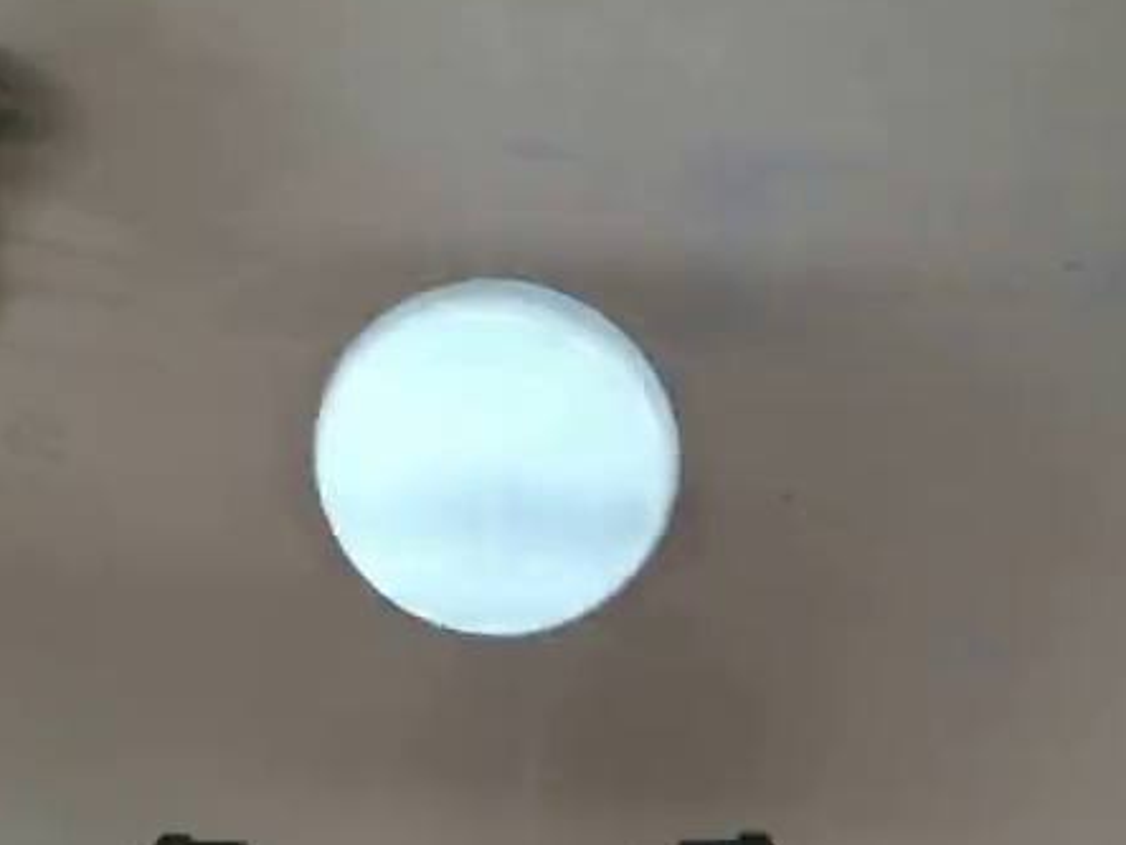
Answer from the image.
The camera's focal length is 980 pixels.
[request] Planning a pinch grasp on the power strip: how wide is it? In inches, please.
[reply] I don't see a power strip.
